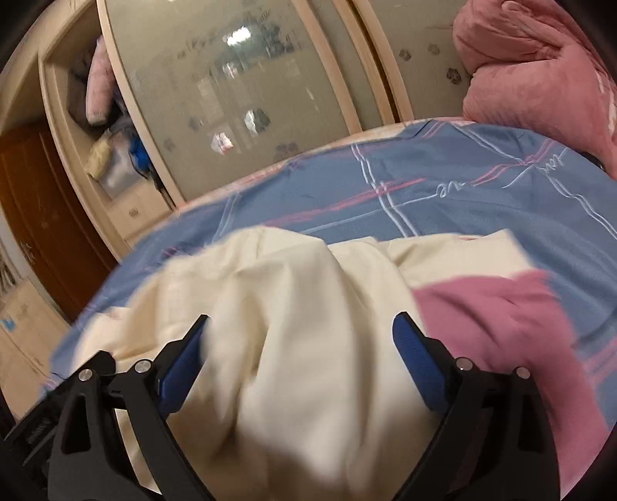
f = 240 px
[request] Identify the one closer to the camera: pixel 480,377 or pixel 378,126.
(A) pixel 480,377
(B) pixel 378,126
[reply] A
[request] Give me the range from the camera to pixel 203,163.
(A) 49.6 centimetres
(B) 85.4 centimetres
(C) 28.8 centimetres
[reply] B
[request] For this image, determine the depth of pixel 366,215.
(A) 47.9 centimetres
(B) 70.5 centimetres
(C) 32.5 centimetres
(D) 103.7 centimetres
[reply] C
[request] Estimate depth: pixel 304,154.
(A) 78.0 centimetres
(B) 154.0 centimetres
[reply] A
[request] Hey, which is nearer the camera, pixel 224,110 or pixel 351,180?
(A) pixel 224,110
(B) pixel 351,180
[reply] B
